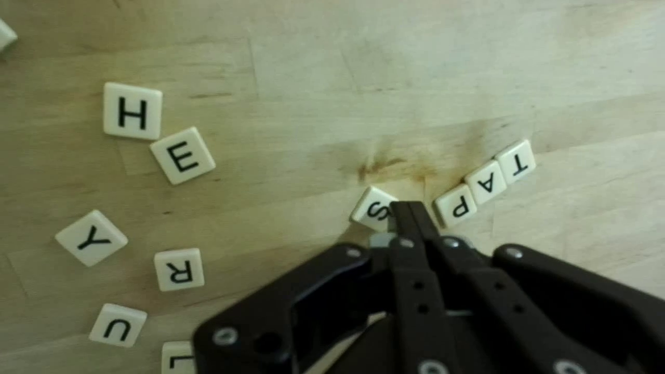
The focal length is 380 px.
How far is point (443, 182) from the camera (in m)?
0.193
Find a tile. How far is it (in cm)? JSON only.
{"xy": [91, 238], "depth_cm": 15.3}
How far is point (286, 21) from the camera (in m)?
0.147
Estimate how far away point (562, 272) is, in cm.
10.9
